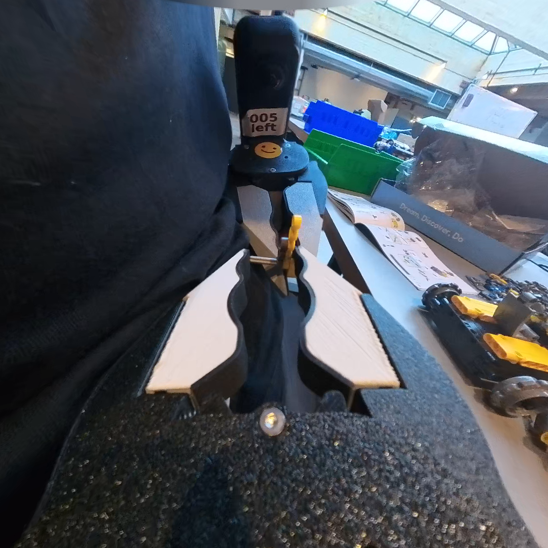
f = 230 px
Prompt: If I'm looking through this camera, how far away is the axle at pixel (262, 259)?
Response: Around 15.2 centimeters

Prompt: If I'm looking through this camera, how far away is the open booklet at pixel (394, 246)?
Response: Around 38.9 centimeters

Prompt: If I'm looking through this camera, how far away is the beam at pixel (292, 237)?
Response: Around 13.7 centimeters

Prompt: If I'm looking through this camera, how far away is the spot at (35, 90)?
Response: Around 6.2 centimeters

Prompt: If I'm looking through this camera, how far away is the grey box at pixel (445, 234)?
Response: Around 48.0 centimeters

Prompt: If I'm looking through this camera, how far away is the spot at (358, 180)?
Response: Around 63.5 centimeters

